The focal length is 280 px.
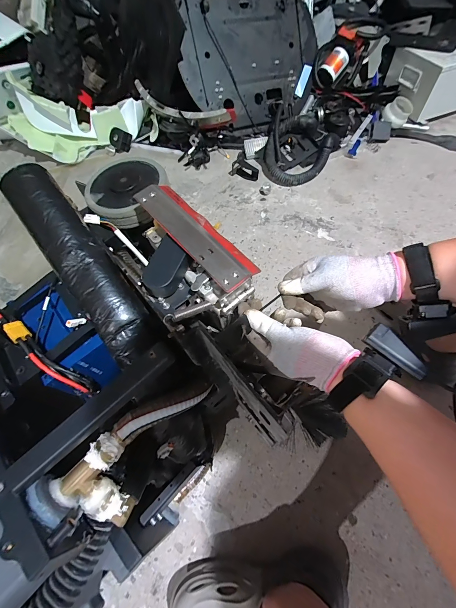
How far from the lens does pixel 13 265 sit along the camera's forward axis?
0.937m

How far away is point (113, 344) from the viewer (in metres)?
0.352

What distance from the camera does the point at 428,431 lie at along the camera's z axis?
250 mm

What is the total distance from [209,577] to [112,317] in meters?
0.500

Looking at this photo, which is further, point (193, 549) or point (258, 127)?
point (258, 127)

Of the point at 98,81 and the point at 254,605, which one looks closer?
the point at 254,605

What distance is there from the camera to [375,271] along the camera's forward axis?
1.105 ft

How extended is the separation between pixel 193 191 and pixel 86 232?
74.6 cm

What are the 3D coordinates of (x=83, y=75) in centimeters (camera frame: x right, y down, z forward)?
(-56.0, -88.4, 108.3)

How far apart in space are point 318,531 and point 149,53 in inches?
57.94

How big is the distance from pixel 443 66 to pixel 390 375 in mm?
1216

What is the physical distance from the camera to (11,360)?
39.2 centimetres

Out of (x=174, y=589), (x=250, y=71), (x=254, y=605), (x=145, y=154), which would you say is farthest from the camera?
(x=145, y=154)

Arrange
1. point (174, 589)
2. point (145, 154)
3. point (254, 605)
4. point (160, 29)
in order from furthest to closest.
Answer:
1. point (145, 154)
2. point (160, 29)
3. point (174, 589)
4. point (254, 605)

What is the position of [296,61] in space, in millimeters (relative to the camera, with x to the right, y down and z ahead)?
(251, -894, 1030)

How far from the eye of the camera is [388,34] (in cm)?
99.6

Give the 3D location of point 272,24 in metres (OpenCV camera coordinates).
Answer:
(0.153, -0.954, 0.953)

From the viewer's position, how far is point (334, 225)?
93.4 cm

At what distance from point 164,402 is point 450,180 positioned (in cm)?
120.7

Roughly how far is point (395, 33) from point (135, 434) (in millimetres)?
1492

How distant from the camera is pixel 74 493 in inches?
12.05

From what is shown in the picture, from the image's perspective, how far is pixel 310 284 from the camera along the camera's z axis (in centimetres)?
36.0

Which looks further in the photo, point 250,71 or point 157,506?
point 250,71
